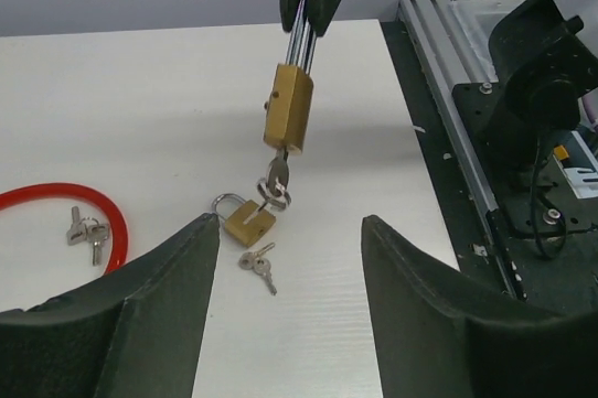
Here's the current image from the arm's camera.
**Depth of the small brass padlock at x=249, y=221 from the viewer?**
37.4 centimeters.

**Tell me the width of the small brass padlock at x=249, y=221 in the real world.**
3.6 centimeters.

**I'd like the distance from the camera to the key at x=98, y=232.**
37.8 centimeters.

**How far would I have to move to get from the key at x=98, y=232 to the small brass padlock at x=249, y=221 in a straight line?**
13.5 centimeters.

